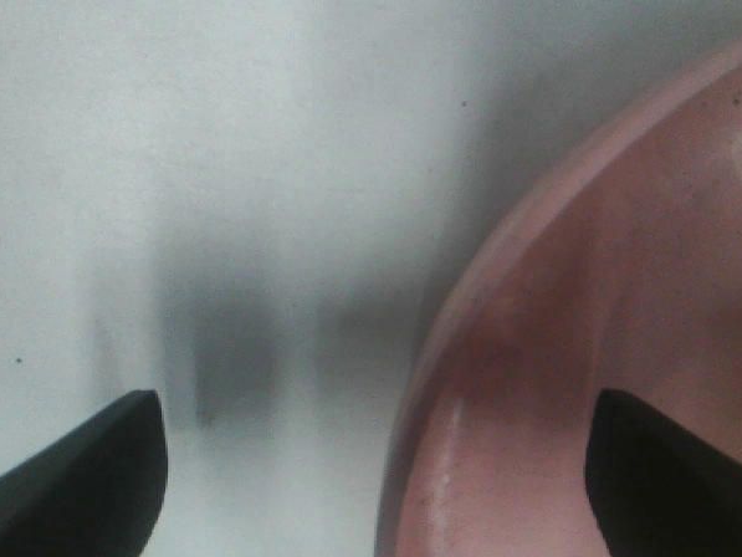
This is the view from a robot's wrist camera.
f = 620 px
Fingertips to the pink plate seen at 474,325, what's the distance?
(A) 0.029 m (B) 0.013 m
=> A
